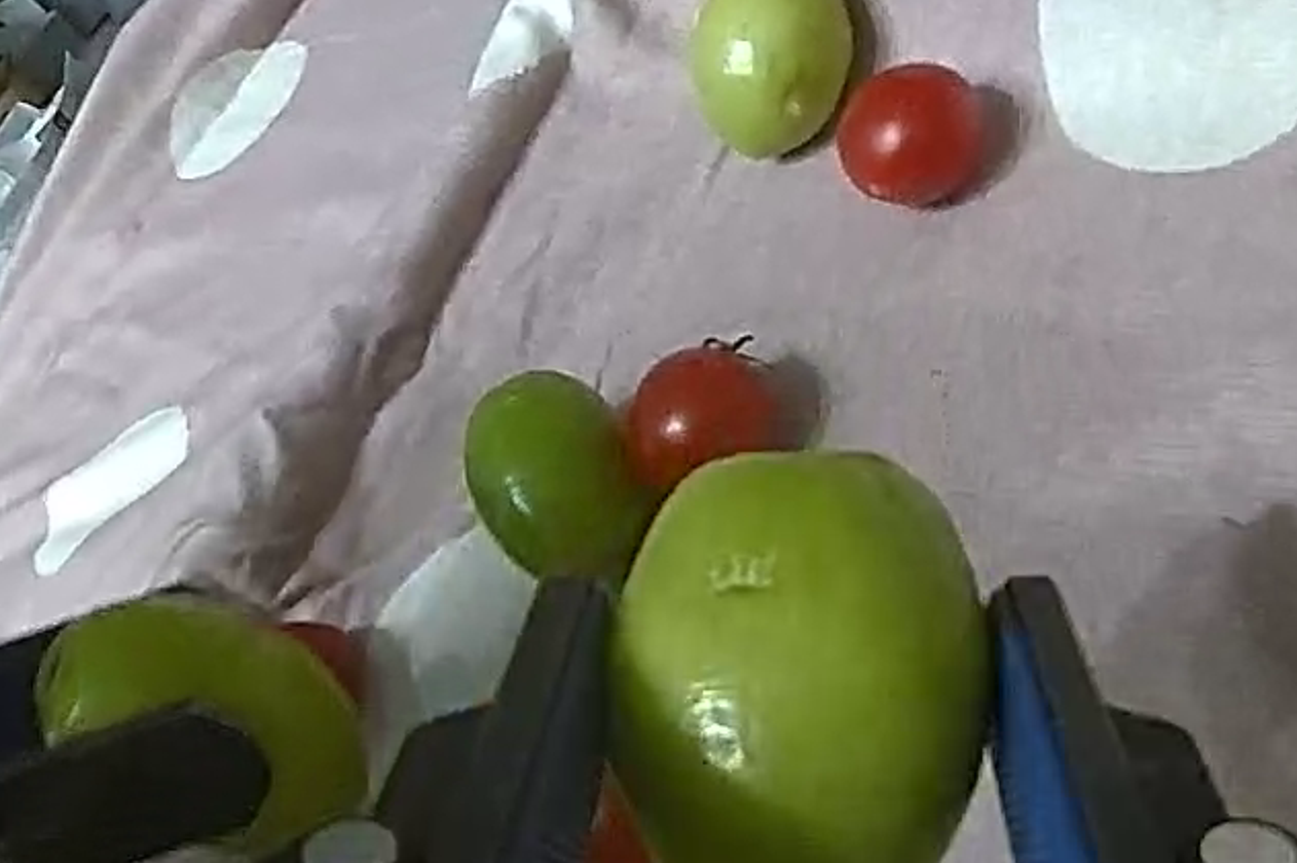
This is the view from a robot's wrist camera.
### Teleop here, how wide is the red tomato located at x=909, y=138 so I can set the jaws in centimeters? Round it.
approx. 3 cm

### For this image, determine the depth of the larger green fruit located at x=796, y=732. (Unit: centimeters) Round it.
approx. 10 cm

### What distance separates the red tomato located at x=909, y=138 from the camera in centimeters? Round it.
approx. 25 cm

